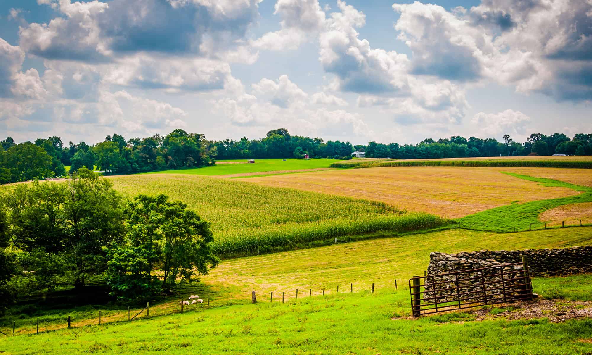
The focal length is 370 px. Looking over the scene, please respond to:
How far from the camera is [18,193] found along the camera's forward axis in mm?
35125

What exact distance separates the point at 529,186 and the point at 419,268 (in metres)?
53.5

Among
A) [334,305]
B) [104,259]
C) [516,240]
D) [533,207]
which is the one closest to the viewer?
[334,305]

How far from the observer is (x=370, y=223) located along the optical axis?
51.3 meters

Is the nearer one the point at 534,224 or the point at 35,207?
the point at 35,207

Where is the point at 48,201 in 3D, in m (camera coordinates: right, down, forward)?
(-23.54, 2.26, 35.41)

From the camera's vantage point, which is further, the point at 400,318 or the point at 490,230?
the point at 490,230

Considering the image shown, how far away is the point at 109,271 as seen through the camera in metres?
31.1

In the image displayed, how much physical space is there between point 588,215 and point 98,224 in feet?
197

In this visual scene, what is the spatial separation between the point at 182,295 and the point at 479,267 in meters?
24.3

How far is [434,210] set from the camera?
59875 millimetres

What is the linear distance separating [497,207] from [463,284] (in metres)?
47.6

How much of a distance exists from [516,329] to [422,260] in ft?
80.5

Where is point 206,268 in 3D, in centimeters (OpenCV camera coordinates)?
(-819, 827, 3400)

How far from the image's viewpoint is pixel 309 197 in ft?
227

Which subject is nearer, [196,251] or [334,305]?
[334,305]

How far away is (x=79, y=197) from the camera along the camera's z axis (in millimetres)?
35969

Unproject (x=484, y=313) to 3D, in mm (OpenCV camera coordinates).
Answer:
(8169, 5875, 16141)

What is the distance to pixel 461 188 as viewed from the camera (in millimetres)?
76500

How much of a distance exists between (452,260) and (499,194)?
56554 mm

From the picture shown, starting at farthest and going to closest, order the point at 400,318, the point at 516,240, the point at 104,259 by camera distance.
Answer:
the point at 516,240
the point at 104,259
the point at 400,318

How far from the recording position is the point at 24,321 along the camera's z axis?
26.7m

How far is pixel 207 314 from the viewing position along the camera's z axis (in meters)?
25.0
